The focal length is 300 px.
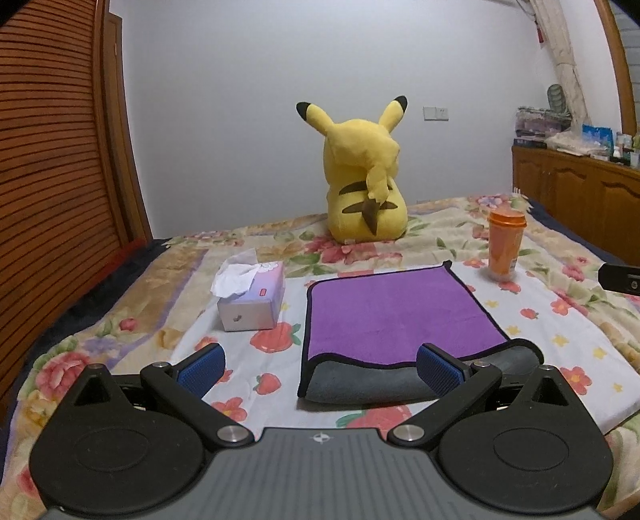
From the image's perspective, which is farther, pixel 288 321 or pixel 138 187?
pixel 138 187

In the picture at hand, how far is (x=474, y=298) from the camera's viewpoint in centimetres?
47.4

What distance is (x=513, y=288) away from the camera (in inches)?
19.30

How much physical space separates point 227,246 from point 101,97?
69.7cm

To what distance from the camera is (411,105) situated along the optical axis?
154.5cm

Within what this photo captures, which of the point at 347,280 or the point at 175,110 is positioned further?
the point at 175,110

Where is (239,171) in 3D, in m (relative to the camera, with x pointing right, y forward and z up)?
(-0.511, 1.691, 0.643)

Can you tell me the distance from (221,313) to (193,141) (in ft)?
5.18

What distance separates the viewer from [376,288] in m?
0.55

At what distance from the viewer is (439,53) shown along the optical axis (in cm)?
137.5

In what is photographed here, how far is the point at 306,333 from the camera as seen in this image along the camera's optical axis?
0.45 meters

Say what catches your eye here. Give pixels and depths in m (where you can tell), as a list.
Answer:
- wooden cabinet (580, 200)
- orange lidded cup (505, 244): 0.485 m
- yellow plush toy (366, 180): 0.747 m
- tissue box (252, 298): 0.453 m
- wooden wardrobe (52, 160)
- purple towel (396, 312): 0.470 m

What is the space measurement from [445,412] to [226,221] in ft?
6.29

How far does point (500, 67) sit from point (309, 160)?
151.2 cm

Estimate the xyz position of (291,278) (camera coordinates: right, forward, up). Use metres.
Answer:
(-0.076, 0.696, -0.002)

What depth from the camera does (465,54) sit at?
1.36 metres

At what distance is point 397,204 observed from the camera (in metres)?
0.81

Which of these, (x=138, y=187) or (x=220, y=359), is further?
(x=138, y=187)
